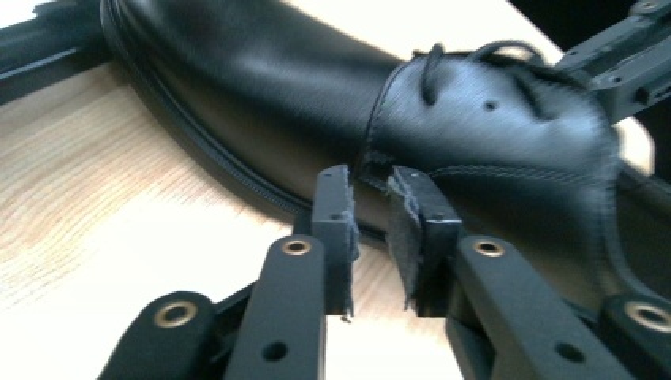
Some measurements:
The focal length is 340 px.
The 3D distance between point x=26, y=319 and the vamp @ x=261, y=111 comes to 0.103 m.
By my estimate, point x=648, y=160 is 0.353 m from the camera.
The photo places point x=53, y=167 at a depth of 0.133 m.
